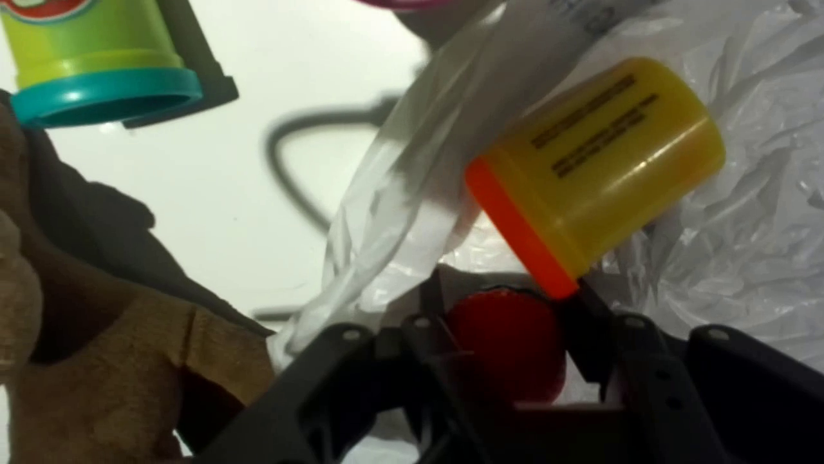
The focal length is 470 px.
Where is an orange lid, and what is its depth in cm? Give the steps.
Position in the image: (522, 225)
Edge pixels: (469, 166), (567, 296)
Span in the image = √((567 - 469)² + (296 - 166)²) = 163 px
Real span ≈ 4.3 cm
Distance = focal length × real span / span in the image = 470 × 4.3 / 163 = 12.4 cm
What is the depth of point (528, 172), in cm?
11.5
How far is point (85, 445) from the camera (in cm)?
14.6
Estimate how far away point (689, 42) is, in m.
0.126
